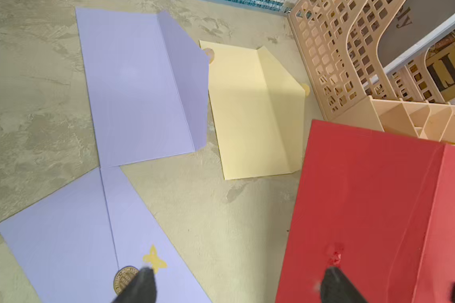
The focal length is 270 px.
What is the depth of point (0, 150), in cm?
25.5
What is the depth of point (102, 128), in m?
0.304
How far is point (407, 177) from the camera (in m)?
0.209
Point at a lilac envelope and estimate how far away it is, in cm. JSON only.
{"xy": [145, 62], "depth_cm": 36.8}
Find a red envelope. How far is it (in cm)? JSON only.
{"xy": [388, 219], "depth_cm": 21.3}
